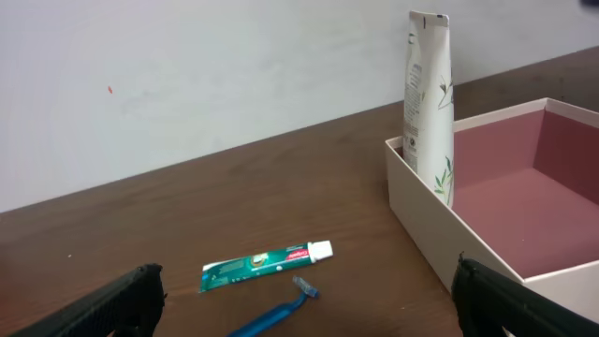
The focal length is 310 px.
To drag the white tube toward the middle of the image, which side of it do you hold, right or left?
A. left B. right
A. left
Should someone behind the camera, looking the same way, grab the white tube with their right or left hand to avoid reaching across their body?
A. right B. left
A. right
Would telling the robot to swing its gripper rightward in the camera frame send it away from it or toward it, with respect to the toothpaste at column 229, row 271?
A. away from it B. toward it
A. away from it
